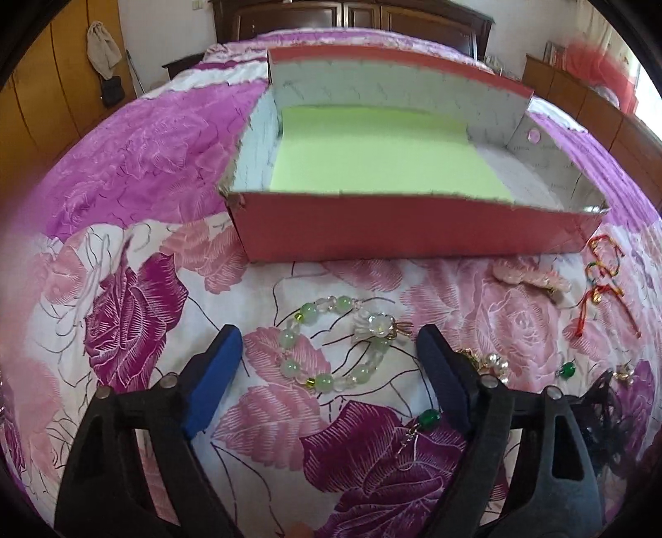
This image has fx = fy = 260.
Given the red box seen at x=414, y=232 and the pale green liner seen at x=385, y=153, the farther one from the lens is the pale green liner.
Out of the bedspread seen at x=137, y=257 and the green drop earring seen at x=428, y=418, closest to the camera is the green drop earring.
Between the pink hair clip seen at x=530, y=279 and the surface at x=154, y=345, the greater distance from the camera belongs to the pink hair clip seen at x=530, y=279.
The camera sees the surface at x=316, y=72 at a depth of 168 millimeters.
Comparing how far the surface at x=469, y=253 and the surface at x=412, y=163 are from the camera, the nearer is the surface at x=469, y=253.
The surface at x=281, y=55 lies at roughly 151 millimeters from the camera.
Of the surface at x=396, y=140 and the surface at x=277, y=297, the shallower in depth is the surface at x=277, y=297.
